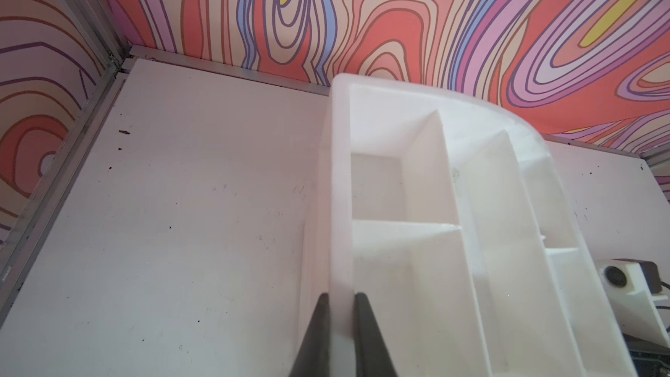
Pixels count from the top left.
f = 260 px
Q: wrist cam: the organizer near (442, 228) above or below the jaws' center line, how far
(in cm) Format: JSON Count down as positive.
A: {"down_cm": -0.6}
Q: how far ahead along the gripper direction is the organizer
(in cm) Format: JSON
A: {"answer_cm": 3.5}
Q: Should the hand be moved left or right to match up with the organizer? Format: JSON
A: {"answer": "right"}
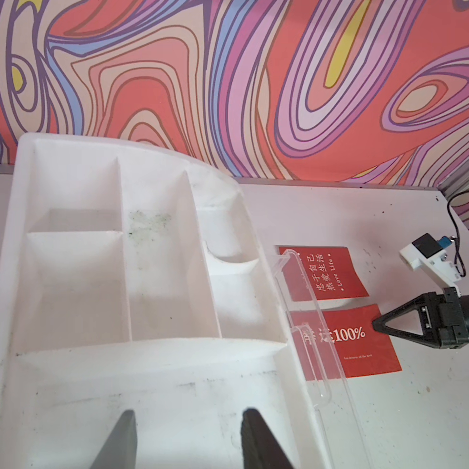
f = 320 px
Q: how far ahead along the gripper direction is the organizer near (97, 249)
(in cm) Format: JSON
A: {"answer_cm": 11.0}
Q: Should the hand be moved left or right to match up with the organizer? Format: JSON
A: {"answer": "left"}
